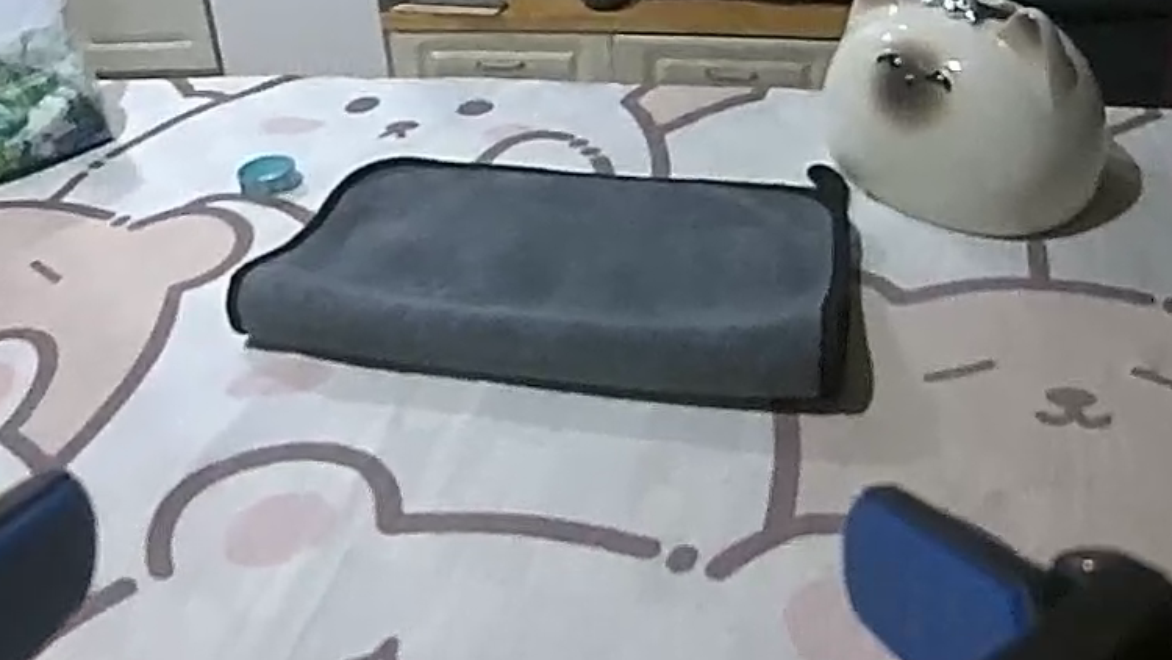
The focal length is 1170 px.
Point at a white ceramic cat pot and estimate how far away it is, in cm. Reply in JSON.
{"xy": [963, 110], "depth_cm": 57.1}
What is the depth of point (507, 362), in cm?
53.6
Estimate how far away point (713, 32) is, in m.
2.273
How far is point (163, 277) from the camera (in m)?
0.662
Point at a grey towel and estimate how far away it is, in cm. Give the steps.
Position in the image: (547, 279)
Opposite edges: (235, 277), (855, 287)
Size in the image = √((855 - 235)² + (287 - 277)²) = 620 px
Physical size ≈ 30.7 cm
Distance = focal length · physical size / size in the image = 1170 · 30.7 / 620 = 57.9 cm
